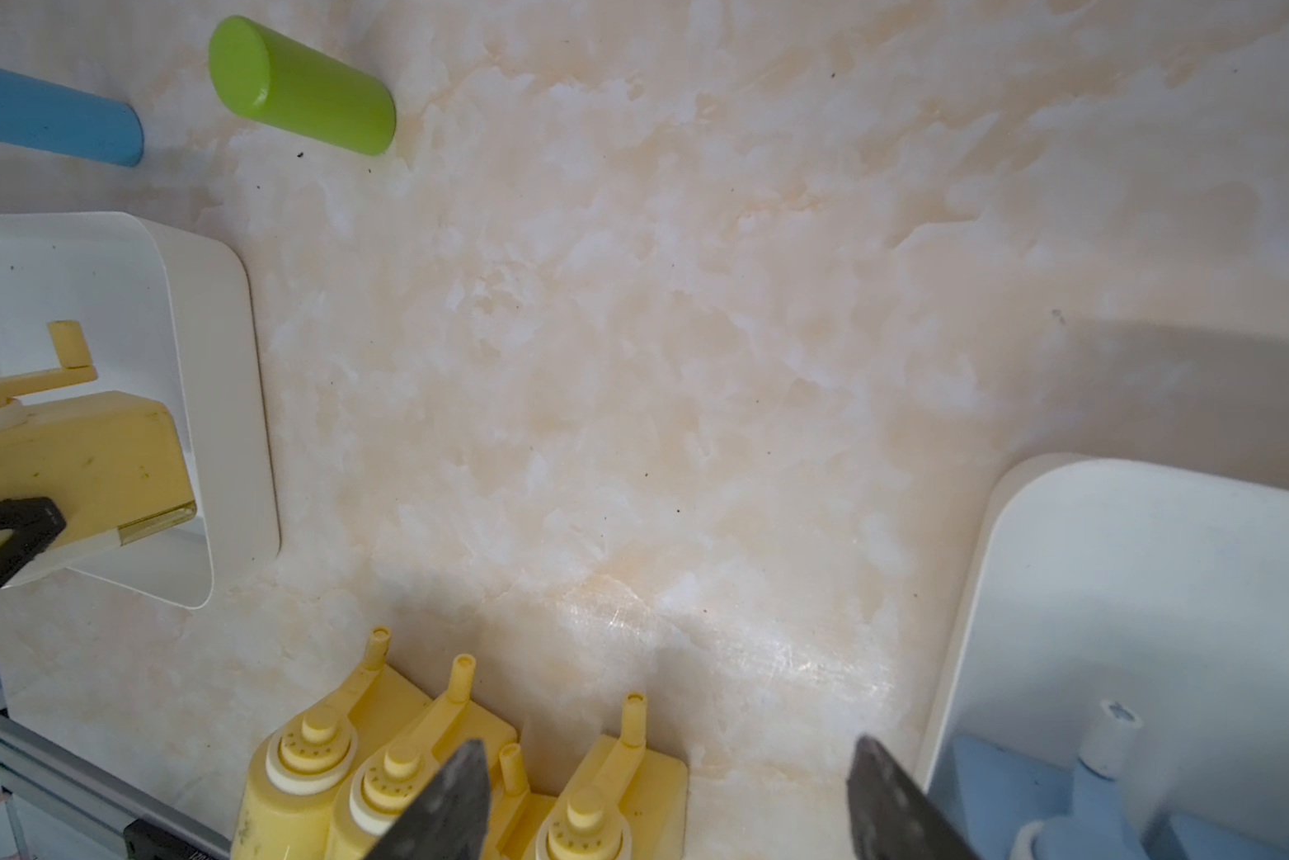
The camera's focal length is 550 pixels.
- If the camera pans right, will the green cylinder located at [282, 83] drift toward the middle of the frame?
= no
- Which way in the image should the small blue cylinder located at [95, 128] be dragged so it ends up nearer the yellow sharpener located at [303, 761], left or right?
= right
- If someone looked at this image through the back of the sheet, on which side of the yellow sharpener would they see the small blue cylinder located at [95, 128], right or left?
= right
